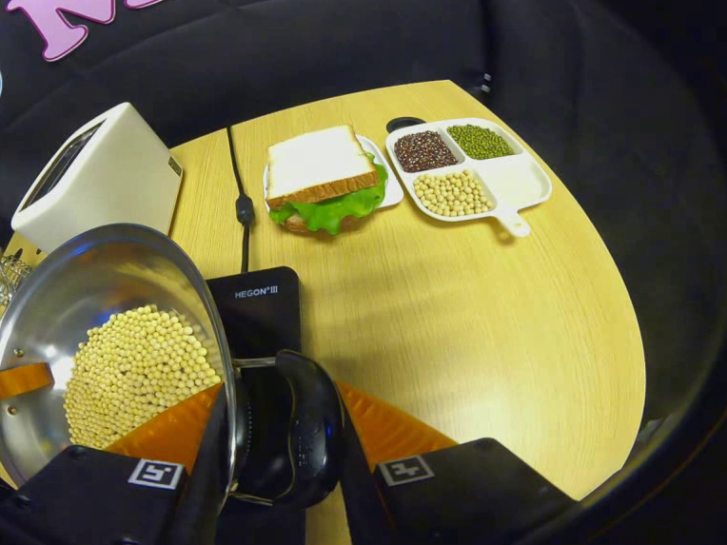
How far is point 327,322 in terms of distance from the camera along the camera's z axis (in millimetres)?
242

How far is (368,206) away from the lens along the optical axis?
256 millimetres

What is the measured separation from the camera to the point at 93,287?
6.90 inches

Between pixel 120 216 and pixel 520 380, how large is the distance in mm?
398

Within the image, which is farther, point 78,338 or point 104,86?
point 104,86

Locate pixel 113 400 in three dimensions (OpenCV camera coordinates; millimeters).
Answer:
(-173, 116, 151)

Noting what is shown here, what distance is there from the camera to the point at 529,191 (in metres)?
0.261

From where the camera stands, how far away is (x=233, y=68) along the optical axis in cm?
43.1

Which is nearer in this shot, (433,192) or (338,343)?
(338,343)

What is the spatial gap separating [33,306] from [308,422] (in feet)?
0.841

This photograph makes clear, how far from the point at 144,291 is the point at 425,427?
8.37 inches

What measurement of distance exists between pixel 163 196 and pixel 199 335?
0.253 m

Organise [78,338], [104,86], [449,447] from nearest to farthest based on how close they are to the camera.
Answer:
[449,447] < [78,338] < [104,86]

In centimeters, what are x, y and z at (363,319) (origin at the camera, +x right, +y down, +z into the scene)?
(0.1, 4.1, 24.0)

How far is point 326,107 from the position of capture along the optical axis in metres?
0.426

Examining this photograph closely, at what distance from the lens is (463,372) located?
20.7cm

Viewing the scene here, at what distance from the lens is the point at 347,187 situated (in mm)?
259

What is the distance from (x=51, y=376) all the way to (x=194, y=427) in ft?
0.727

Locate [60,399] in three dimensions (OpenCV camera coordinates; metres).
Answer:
(-0.250, 0.142, 0.145)

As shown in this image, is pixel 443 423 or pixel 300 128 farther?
pixel 300 128

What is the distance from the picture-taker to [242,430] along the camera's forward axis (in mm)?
97

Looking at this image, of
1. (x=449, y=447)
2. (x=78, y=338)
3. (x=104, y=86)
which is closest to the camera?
(x=449, y=447)

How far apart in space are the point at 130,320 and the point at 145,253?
0.253 ft
